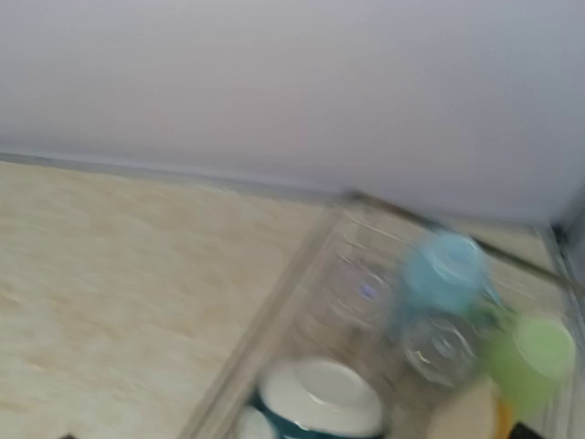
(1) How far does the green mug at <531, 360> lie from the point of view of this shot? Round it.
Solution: approx. 13 inches
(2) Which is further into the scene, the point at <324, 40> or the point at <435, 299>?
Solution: the point at <324, 40>
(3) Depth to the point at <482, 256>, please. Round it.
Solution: approx. 15 inches
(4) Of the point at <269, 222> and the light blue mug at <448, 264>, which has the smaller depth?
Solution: the light blue mug at <448, 264>
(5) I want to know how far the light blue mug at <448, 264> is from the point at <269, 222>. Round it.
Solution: approx. 10 inches
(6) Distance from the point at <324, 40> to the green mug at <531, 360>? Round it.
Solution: approx. 15 inches
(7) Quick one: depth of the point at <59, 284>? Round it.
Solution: approx. 19 inches
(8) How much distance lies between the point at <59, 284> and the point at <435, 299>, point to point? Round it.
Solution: approx. 15 inches
